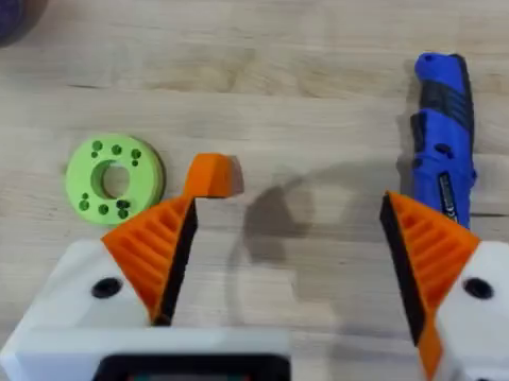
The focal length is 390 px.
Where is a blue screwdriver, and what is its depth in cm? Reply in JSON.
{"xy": [443, 131], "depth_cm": 33.7}
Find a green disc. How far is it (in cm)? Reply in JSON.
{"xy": [116, 179], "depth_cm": 38.5}
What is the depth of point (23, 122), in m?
0.394
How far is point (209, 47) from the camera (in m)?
0.388
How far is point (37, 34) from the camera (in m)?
0.398
